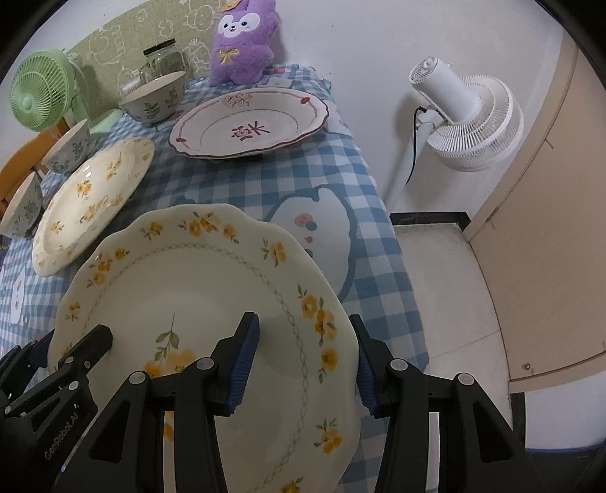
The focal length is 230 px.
[request] Give the depth of the point at (x=181, y=331) relative to the camera. Report lengths in m. A rough figure will do. Reply in plain English.
[reply] Maybe 0.13 m.
[request] The point at (x=174, y=176) — depth? Report lengths in m. A rough figure will do. Reply in plain English.
[reply] Looks like 0.21 m.
[request] Straight-line distance, the point at (x=160, y=226) to the point at (x=181, y=331)? Report lengths in m. A rough figure will do. Reply in plain English.
[reply] 0.07 m
[request] So how far away from us is the point at (x=119, y=275) in this picture? Report lengths in m. A rough figure will do. Reply in plain English.
[reply] 0.14 m or so.
[request] Please tell me the depth of the point at (x=270, y=92) as seen from the camera. Report lengths in m. A rough figure will do. Reply in plain English.
[reply] Somewhere near 0.25 m.
[request] Tell me if the point at (x=483, y=208) is nearer to the camera than 2 m.
[reply] yes
[request] the camera and the point at (x=238, y=107) more than 0.5 m apart?
[reply] no
[request] Please compute the straight-line distance between the point at (x=270, y=92) and the point at (x=174, y=176). Report lengths in m. A rough figure will do. Reply in plain English.
[reply] That's roughly 0.17 m.
